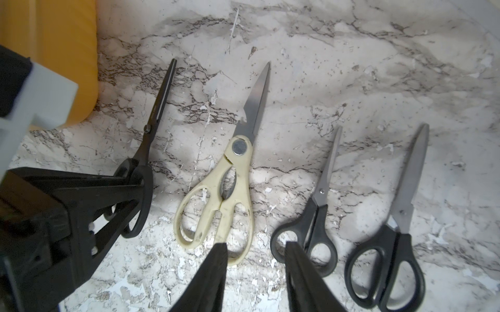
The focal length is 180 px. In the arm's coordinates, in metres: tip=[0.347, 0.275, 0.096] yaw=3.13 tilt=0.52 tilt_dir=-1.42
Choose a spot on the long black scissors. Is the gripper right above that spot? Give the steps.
Long black scissors: at (308, 226)
Spot straight below the gripper: (259, 211)
Error right in the picture ≈ 0.047 m
Error up in the picture ≈ -0.010 m
Picture right, in the arm's axes = (cos(yaw), sin(yaw)) = (cos(3.13), sin(3.13)) = (-1.000, 0.012)
Picture up, in the arm's axes = (-sin(yaw), cos(yaw)) = (-0.012, -1.000)
Move = error right × picture right + error up × picture up = 0.047 × (-1.000, 0.012) + (-0.010) × (-0.012, -1.000) = (-0.047, 0.011) m
Goal = tip + move = (0.347, 0.275) + (-0.047, 0.011) = (0.300, 0.286) m
Length of the move = √((-0.047)² + 0.011²) = 0.048 m
Lined up (within 0.02 m)? 0.048 ≥ 0.02, so no
